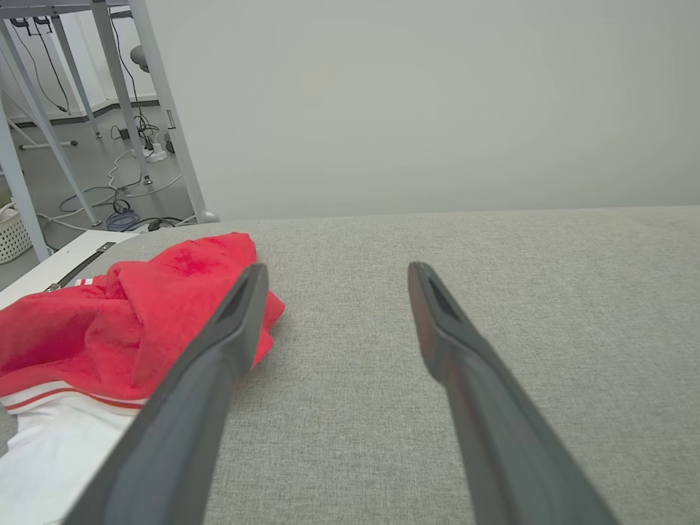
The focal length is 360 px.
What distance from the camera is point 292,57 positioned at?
551 mm

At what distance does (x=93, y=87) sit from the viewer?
8.051 feet

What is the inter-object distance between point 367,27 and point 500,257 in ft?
1.325

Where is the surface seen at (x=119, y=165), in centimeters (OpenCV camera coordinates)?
(-122.1, -51.2, 175.7)

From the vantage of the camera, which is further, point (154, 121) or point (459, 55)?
point (154, 121)

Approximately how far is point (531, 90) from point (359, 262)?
44.4 centimetres

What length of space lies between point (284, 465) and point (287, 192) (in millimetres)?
563

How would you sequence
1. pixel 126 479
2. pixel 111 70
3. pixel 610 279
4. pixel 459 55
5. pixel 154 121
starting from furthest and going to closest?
pixel 154 121 → pixel 111 70 → pixel 459 55 → pixel 610 279 → pixel 126 479

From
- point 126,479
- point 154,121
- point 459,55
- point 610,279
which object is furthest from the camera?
point 154,121

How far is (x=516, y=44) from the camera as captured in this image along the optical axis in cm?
53.6

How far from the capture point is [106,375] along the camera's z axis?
214 millimetres

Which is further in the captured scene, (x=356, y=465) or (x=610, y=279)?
(x=610, y=279)

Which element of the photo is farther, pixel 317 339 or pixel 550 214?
pixel 550 214

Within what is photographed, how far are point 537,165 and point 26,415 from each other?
0.769m

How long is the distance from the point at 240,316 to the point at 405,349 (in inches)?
8.45

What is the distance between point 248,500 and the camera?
20.3 cm

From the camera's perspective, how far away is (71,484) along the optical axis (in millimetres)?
206

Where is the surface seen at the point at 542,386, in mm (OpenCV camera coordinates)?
(130, 84, 252)

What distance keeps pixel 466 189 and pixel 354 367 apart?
20.51 inches

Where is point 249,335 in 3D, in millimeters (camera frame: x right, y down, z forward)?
(-25, 18, 86)

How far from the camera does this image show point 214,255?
0.284 metres

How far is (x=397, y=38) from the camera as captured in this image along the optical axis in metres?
0.533

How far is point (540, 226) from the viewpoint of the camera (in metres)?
0.429
